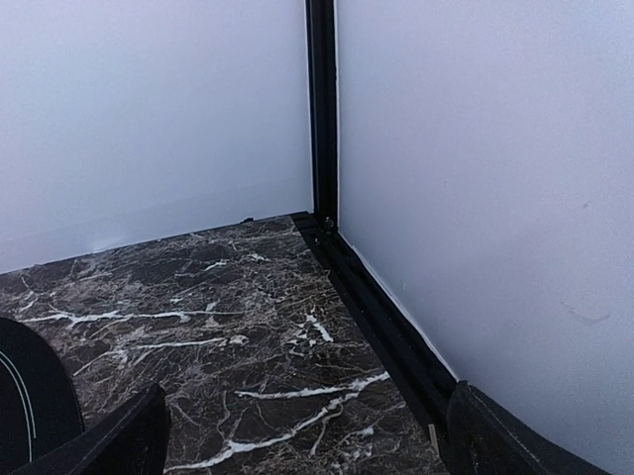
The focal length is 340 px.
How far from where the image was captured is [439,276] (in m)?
0.287

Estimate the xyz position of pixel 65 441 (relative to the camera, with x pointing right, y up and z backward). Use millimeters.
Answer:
(-183, -154, -179)

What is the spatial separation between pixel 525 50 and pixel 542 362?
0.199 m

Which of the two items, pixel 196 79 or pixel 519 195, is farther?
pixel 196 79

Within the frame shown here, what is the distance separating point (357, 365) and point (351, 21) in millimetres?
364

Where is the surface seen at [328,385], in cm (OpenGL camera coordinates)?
(1.5, -11.0, -23.8)

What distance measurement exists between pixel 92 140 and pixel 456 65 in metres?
0.428

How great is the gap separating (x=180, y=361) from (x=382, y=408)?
0.167 metres

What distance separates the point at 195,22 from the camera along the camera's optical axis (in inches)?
13.85

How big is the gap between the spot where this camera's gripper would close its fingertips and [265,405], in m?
0.152

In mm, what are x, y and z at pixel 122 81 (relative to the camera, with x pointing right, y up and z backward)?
(-236, 199, -357)

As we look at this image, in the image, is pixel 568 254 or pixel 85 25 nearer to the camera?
pixel 568 254

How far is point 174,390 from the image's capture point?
0.234 meters

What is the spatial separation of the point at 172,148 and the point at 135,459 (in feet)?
1.360

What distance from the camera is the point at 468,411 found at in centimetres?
8.1

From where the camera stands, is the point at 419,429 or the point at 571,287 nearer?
the point at 571,287

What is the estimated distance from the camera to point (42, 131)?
0.342m

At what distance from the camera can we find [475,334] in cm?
24.6

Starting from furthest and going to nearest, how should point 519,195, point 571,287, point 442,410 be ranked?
point 442,410, point 519,195, point 571,287

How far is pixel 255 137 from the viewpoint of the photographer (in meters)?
0.452

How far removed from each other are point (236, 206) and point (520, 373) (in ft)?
1.366

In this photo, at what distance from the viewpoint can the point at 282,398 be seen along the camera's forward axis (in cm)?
22.9

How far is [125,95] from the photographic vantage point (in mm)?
366

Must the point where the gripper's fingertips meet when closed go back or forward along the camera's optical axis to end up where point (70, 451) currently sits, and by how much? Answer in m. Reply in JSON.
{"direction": "back", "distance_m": 0.042}

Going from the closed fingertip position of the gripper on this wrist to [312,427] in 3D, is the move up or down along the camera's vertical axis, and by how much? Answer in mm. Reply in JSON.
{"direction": "down", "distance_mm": 78}

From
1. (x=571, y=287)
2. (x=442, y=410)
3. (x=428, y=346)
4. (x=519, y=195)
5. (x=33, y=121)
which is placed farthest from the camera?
(x=33, y=121)

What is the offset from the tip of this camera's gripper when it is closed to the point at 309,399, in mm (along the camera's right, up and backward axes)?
(1, -66, -135)
